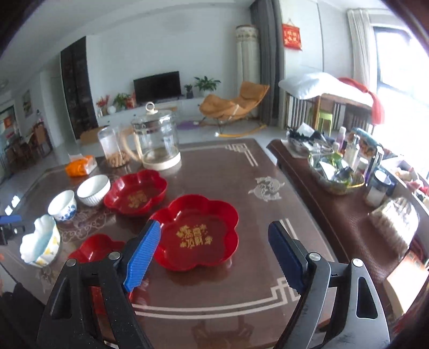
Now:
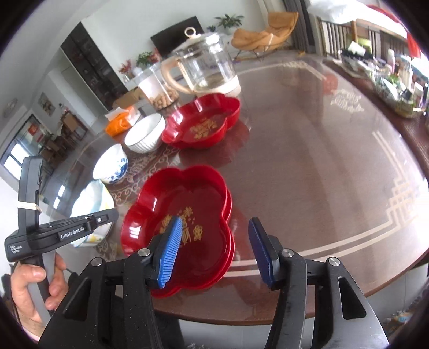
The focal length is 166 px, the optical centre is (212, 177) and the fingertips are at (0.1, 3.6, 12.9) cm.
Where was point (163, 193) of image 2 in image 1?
[97, 250]
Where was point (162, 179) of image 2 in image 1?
[97, 240]
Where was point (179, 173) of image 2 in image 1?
[109, 240]
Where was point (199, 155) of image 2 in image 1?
[130, 221]
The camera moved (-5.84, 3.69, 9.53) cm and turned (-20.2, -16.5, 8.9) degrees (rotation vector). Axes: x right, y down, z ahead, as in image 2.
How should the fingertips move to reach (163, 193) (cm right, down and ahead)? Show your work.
Same point in image 1: (97, 250)
Lens distortion: too large to triangulate
Depth by eye ≈ 26.8 cm
Right of the camera ≈ -8.1 cm
Down from the camera ≈ 2.7 cm
From the fingertips = (right, down, depth) − fingertips = (-8.1, 2.7, 26.8) − (0.1, 3.6, 12.9) = (-8.2, -0.9, 13.9) cm
Between the fingers? no
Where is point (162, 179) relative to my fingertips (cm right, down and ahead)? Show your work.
Same point in image 1: (97, 240)
Lens distortion: too large to triangulate
Depth by eye ≈ 26.0 cm
Right of the camera ≈ -8.1 cm
Down from the camera ≈ 0.3 cm
From the fingertips = (right, down, depth) − fingertips = (-8.1, 0.3, 26.0) − (0.1, 3.6, 12.9) = (-8.2, -3.3, 13.1) cm
Between the fingers? no
